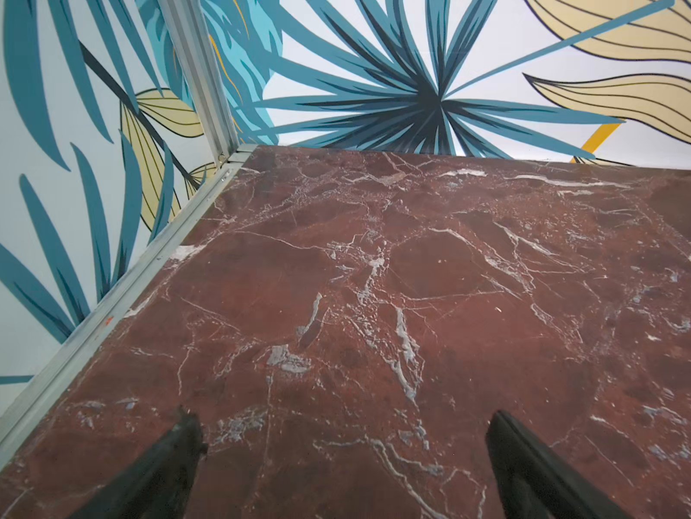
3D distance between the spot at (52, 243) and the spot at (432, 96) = 428 millimetres
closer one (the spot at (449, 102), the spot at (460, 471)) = the spot at (460, 471)
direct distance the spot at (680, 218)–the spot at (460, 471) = 330 millimetres
